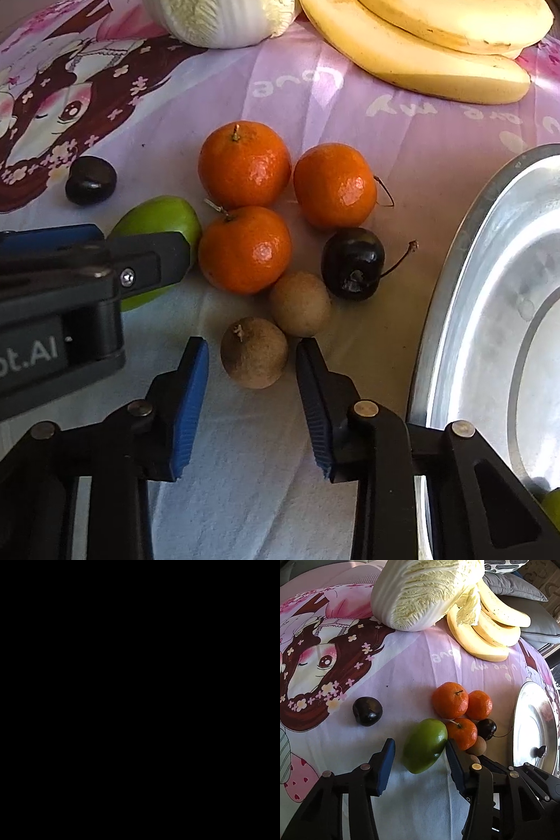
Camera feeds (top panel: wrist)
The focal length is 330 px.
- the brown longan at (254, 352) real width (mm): 25
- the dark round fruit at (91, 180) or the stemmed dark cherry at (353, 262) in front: stemmed dark cherry
